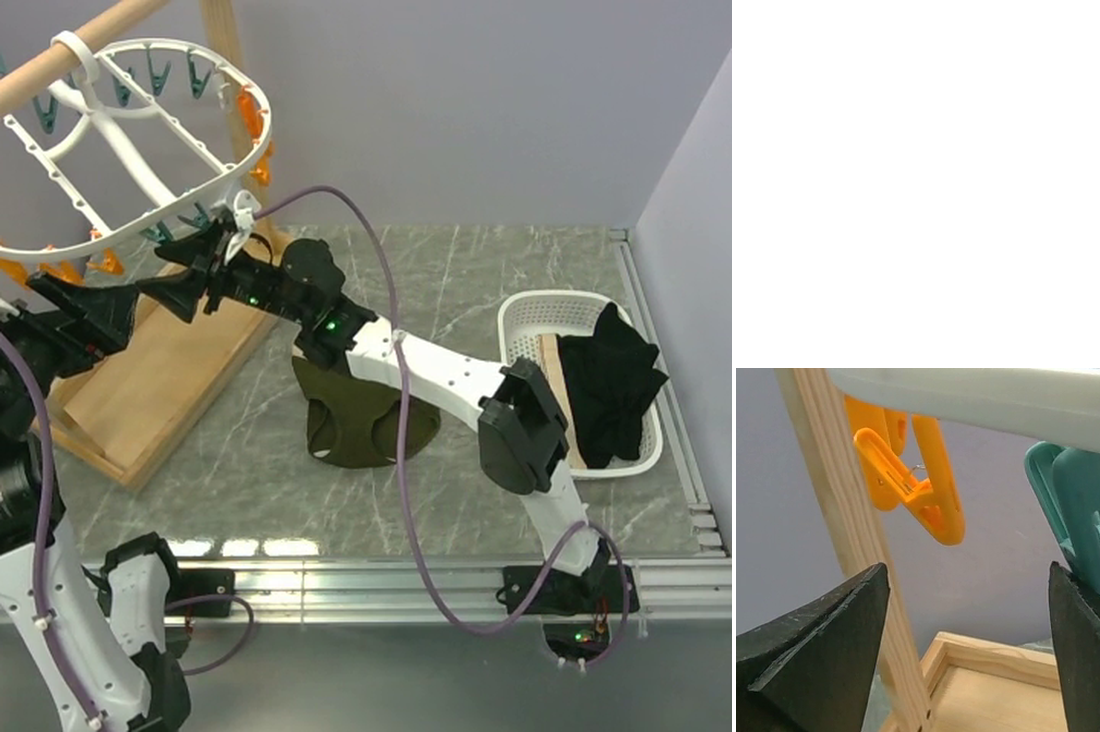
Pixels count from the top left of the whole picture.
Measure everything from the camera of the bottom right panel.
Input: Does the spot at pixel (x=795, y=555) or the spot at pixel (x=887, y=470) sit farther from the camera? Answer in a sentence.
Output: The spot at pixel (x=795, y=555) is deeper.
Input: For this image, determine the depth of the spot at pixel (x=989, y=491). Round it. Tell me briefly.
Output: About 50 cm.
Input: Range to the spot at pixel (x=1018, y=387)? Round it. Tell me briefly.
Output: 9 cm or so.
Input: Is the separation between the spot at pixel (x=754, y=553) and the camera under 30 cm? (yes/no)
Output: No.
